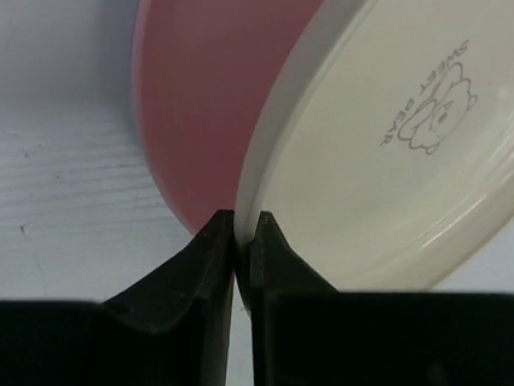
> Does the cream plate seen at (451, 88) need moving right or left to be centred horizontally in the frame?
Left
> Quick one: is the gripper right or left of the pink plate seen at (221, 28) in the frame?
Right
> Which vertical direction in the frame gets the pink plate seen at (221, 28) over to the cream plate seen at (451, 88)?
Down
